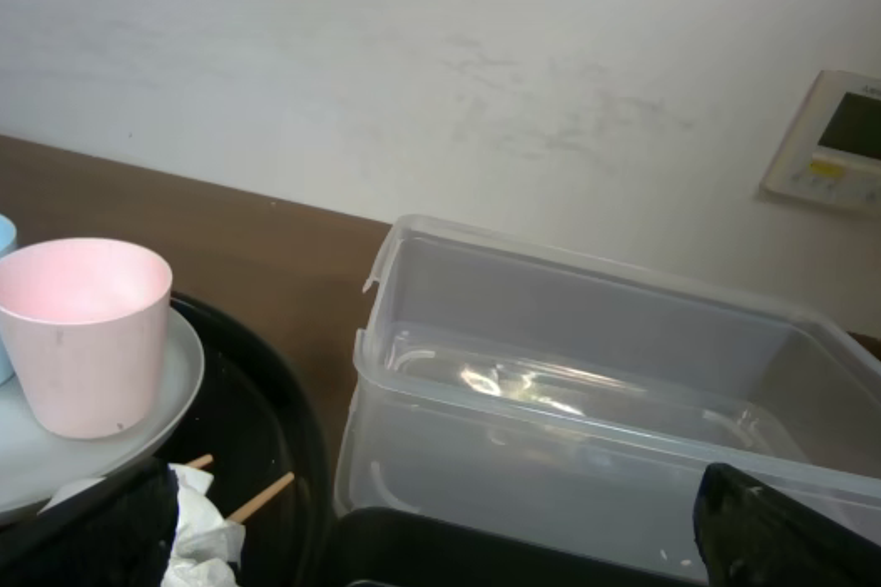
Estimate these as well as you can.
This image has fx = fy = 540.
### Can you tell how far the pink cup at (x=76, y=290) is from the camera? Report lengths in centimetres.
28.3 cm

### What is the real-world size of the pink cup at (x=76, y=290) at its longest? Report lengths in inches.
4.0 in

